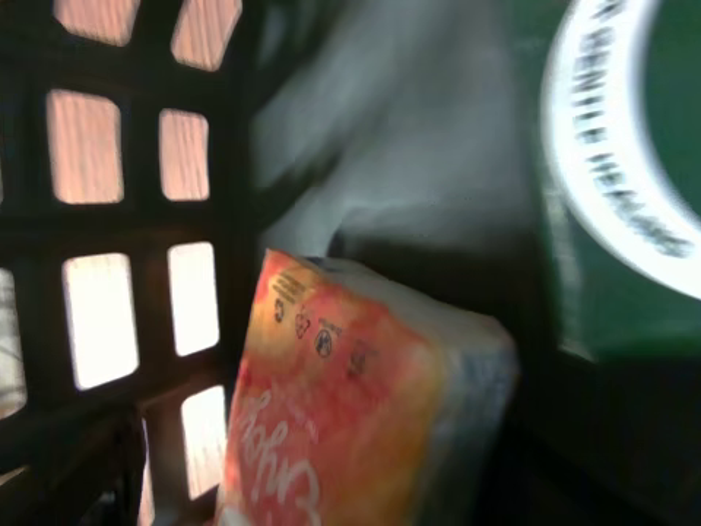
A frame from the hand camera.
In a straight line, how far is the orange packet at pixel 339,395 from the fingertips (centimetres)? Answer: About 2 centimetres from the orange packet at pixel 339,395.
